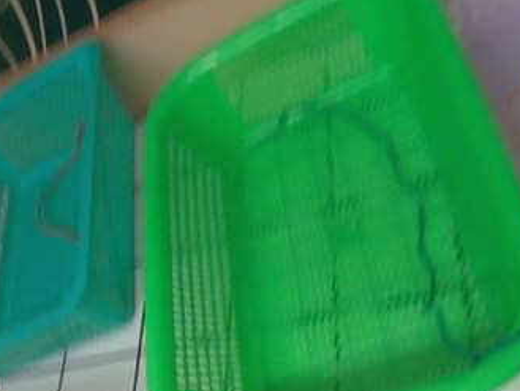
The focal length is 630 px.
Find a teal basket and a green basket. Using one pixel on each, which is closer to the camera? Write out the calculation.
Teal basket: at (22, 266), depth ≈ 74.3 cm
Green basket: at (353, 277), depth ≈ 49.6 cm
Comparison: 49.6 < 74.3
Closer to the camera: green basket
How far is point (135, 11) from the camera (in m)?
0.658
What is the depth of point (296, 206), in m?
0.559
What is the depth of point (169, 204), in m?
0.525
